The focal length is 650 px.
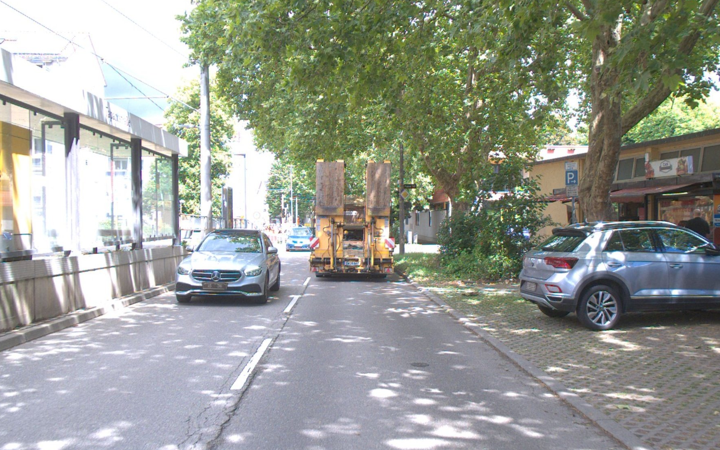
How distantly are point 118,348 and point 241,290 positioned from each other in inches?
204

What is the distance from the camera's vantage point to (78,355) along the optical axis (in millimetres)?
8119

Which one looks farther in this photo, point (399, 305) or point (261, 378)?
point (399, 305)

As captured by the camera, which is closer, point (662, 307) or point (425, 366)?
point (425, 366)

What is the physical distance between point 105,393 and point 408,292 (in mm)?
11249

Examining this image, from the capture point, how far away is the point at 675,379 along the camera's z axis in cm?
679

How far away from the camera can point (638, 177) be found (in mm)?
23325

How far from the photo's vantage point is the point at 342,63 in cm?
1016

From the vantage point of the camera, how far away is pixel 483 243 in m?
19.7

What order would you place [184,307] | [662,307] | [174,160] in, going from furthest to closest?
1. [174,160]
2. [184,307]
3. [662,307]

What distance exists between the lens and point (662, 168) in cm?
2022

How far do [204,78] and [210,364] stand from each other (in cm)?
1708

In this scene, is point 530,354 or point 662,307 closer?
point 530,354

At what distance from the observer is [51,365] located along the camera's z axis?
7.54 meters

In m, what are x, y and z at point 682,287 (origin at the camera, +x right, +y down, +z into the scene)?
(4.91, 0.91, 9.93)

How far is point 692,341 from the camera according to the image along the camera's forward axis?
8.77 metres

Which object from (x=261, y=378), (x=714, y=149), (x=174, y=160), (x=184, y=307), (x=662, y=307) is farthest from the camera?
(x=714, y=149)

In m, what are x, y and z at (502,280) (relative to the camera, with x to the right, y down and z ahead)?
(4.03, 1.50, 18.54)

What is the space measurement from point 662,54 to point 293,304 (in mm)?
9419

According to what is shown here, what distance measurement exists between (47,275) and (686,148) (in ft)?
62.6

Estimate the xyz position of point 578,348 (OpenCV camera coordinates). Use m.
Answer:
(2.84, 1.53, 8.47)

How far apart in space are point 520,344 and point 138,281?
898 centimetres

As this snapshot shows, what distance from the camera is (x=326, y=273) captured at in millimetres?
19398
